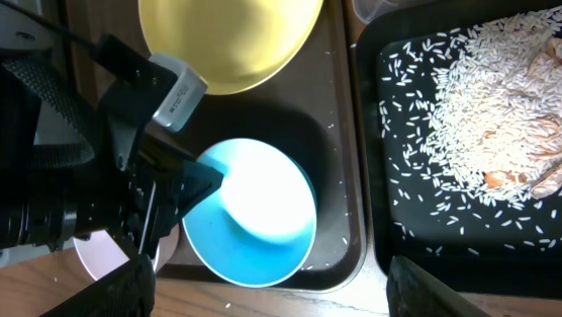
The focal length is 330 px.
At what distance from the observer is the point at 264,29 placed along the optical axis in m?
0.286

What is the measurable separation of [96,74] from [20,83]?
0.259 meters

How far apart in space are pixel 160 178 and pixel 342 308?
0.643 ft

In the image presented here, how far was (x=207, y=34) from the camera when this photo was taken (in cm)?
30.8

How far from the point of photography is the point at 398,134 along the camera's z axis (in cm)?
25.9

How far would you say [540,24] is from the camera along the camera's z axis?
0.720 ft

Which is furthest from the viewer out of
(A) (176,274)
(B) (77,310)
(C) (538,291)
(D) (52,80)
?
(A) (176,274)

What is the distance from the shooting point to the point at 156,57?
0.209 meters

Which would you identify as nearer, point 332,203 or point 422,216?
point 422,216

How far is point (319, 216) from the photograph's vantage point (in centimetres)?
28.5

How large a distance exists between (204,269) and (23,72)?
0.255 m

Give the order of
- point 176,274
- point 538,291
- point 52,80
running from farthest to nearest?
point 176,274
point 538,291
point 52,80

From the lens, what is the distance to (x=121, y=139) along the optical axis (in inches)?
7.65

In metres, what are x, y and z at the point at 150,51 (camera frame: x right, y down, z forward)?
(-0.125, -0.102, 0.307)

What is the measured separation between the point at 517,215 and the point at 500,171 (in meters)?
0.033

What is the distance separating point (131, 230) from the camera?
208 millimetres

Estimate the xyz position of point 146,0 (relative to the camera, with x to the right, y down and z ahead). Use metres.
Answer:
(-0.130, -0.152, 0.311)

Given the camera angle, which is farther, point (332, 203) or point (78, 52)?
point (78, 52)

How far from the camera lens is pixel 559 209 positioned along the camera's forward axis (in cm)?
22.6

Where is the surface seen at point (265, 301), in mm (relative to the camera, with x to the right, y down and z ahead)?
(-16, 139, 316)

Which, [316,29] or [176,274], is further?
[176,274]

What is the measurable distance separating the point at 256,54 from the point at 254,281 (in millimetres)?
192

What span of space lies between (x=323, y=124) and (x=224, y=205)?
0.118 metres
